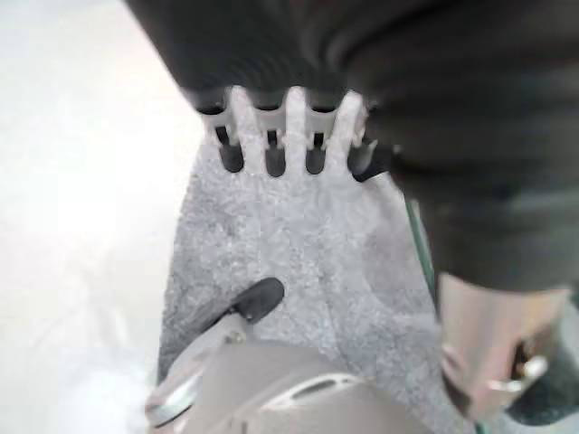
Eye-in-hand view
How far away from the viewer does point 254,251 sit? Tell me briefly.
It's roughly 68.3 cm from the lens.
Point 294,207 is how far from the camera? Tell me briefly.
Close to 70.9 cm.
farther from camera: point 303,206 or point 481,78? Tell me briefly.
I'd go with point 303,206.
